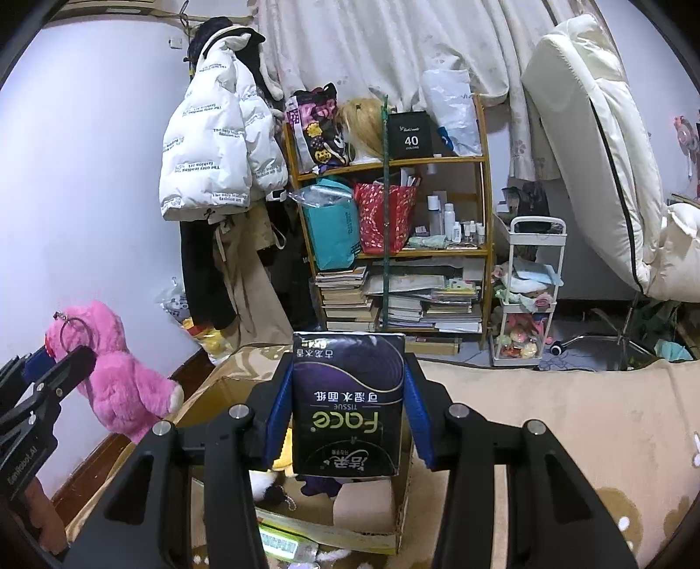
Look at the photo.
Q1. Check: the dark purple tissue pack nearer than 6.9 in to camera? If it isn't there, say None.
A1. Yes.

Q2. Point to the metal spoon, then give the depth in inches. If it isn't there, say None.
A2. None

